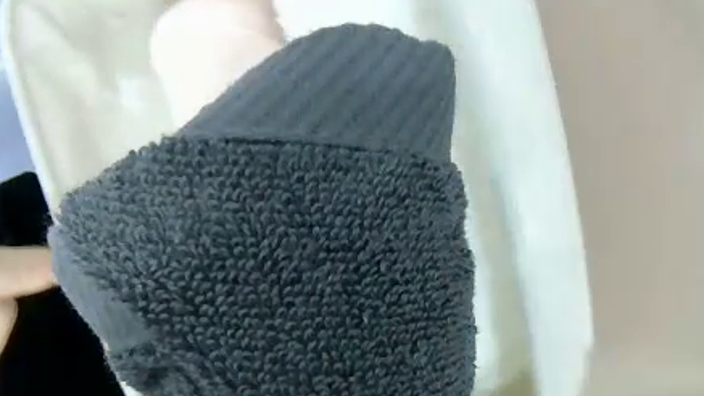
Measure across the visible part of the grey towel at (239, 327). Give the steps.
Actual size ≈ 6.3 cm
Opposite edges: (102, 340), (473, 305)
Size in pixels = sqrt((473 - 102)^2 + (340 - 305)^2) = 373 px
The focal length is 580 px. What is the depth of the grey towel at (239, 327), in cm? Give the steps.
Depth = focal length * actual size / size in pixels = 580 * 6.3 / 373 = 9.8 cm
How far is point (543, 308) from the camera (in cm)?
21.3
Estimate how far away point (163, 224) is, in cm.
8.9
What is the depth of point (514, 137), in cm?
20.5
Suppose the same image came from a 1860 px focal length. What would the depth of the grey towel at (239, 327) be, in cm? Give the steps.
Depth = focal length * actual size / size in pixels = 1860 * 6.3 / 373 = 31.4 cm
